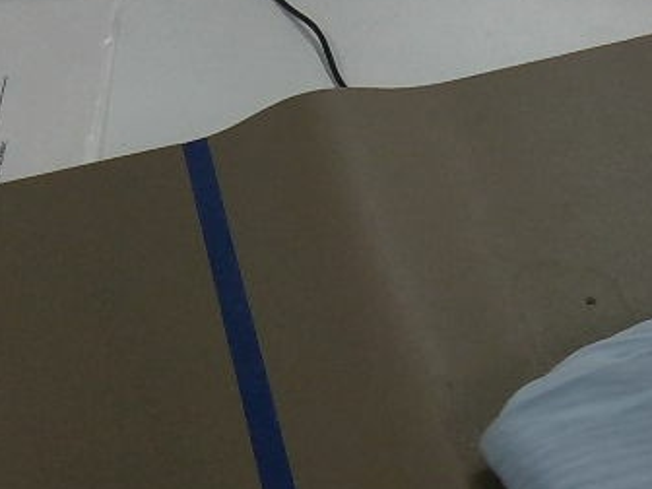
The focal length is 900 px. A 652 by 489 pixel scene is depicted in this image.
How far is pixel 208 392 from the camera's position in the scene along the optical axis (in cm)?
30.2

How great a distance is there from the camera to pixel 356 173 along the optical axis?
0.35 meters

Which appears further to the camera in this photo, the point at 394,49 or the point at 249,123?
the point at 394,49

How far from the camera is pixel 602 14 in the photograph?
547mm

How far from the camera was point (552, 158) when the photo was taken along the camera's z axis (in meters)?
0.35

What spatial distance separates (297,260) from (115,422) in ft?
0.28

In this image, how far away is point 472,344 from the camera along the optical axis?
305 millimetres

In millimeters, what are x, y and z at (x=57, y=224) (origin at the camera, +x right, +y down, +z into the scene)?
(-100, -7, 348)

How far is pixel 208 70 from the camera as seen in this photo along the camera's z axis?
0.54 m

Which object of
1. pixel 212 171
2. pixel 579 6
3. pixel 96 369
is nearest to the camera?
pixel 96 369

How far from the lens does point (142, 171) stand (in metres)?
0.36

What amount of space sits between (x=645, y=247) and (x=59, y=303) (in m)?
0.21

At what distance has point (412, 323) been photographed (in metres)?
0.31

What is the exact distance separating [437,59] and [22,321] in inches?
11.90

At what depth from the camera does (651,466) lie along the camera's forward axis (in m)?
0.27

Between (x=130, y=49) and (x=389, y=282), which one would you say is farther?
(x=130, y=49)

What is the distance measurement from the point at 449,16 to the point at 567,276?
0.28 meters

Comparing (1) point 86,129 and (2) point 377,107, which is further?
(1) point 86,129

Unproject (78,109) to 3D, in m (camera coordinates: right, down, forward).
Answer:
(-0.139, -0.076, 0.525)

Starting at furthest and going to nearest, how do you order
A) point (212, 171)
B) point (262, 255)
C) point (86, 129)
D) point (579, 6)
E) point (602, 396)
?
point (579, 6)
point (86, 129)
point (212, 171)
point (262, 255)
point (602, 396)

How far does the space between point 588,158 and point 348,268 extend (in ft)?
0.35

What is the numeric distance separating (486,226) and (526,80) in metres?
0.08

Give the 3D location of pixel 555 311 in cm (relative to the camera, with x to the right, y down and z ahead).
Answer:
(8.0, 2.3, 31.0)
